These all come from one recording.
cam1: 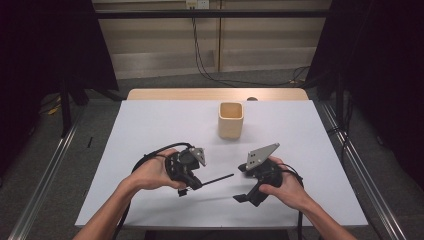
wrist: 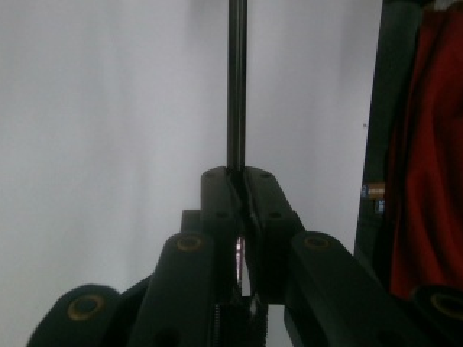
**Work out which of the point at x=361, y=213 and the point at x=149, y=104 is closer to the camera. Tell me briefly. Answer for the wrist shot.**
The point at x=149, y=104 is closer.

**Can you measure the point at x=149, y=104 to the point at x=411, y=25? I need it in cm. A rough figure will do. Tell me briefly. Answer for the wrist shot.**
27 cm or so.

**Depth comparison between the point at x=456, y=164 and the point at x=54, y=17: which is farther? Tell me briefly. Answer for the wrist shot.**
The point at x=456, y=164 is more distant.

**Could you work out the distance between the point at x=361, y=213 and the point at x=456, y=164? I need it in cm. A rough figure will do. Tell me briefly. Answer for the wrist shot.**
Best guess: 7 cm.

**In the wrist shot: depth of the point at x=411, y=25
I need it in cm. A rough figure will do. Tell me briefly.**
It's about 30 cm away.

